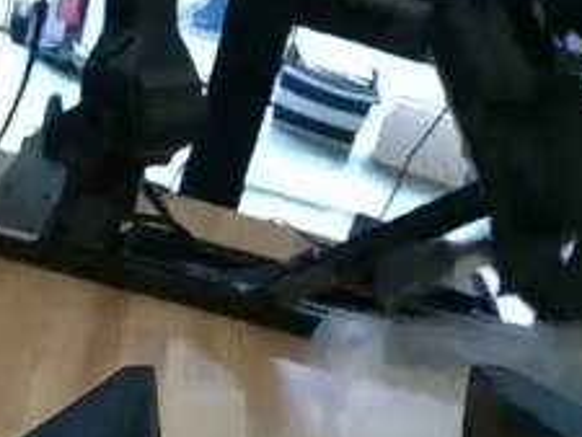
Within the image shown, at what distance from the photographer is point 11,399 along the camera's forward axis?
1.547 feet

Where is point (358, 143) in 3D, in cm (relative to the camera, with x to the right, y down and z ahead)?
(25.6, -29.3, 338.3)

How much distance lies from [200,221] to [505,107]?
0.389 m

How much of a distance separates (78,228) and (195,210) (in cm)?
17.4

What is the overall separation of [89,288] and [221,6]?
44.9cm

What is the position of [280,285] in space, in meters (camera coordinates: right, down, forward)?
(-0.009, 0.050, 0.614)

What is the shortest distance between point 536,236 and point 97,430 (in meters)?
0.339

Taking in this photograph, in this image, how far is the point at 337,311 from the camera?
2.132 feet

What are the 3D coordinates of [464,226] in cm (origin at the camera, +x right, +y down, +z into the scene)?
(11.7, 0.6, 58.8)

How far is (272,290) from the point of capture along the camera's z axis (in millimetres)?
616

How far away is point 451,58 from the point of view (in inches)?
16.40

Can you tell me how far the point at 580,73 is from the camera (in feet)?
1.321

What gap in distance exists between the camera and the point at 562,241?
0.388 m

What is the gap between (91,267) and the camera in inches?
23.81

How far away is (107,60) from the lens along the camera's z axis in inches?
22.01

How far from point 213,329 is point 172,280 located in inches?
1.90

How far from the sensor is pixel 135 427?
0.278ft
